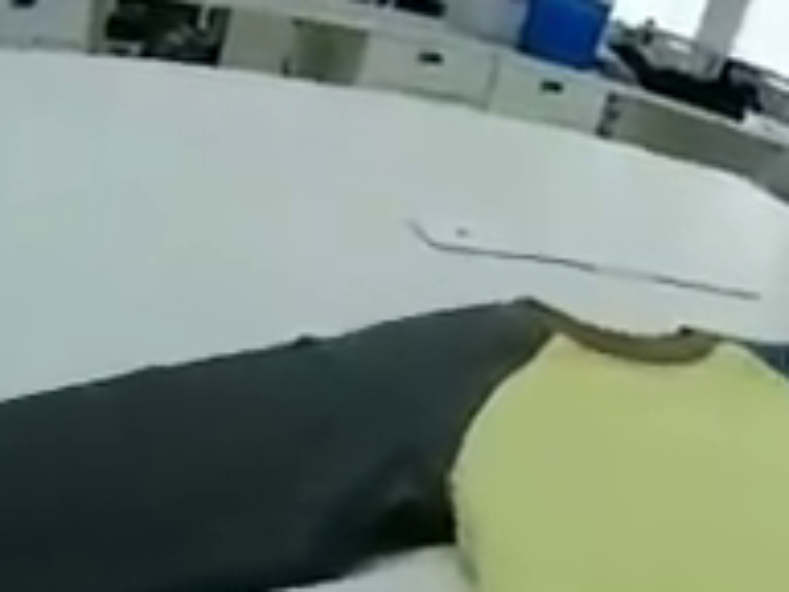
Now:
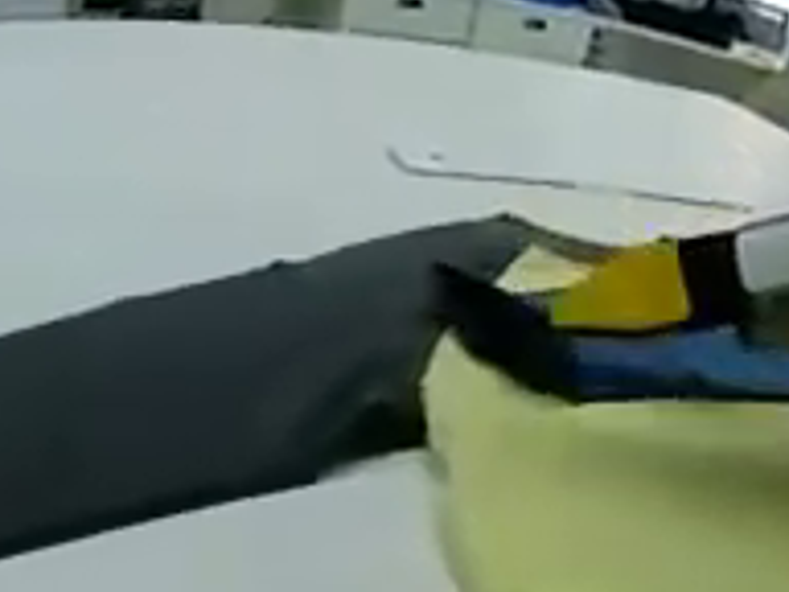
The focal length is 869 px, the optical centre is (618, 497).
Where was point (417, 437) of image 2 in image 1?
[444, 535]
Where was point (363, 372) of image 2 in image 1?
[390, 463]
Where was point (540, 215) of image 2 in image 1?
[564, 300]
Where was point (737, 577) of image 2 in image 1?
out of view
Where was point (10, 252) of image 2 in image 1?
[34, 305]
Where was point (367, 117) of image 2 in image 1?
[391, 183]
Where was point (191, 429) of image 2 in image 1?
[219, 514]
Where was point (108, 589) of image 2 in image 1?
out of view
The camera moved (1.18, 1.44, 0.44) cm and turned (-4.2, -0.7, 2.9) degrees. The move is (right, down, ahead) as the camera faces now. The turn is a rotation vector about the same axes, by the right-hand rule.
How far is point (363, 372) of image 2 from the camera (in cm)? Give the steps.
Match in image 1: (390, 463)
Lens distortion: too large to triangulate
Estimated depth ~ 29.9 cm
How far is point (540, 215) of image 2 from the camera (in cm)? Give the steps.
Match in image 1: (564, 300)
Lens distortion: too large to triangulate
Estimated depth ~ 51.2 cm
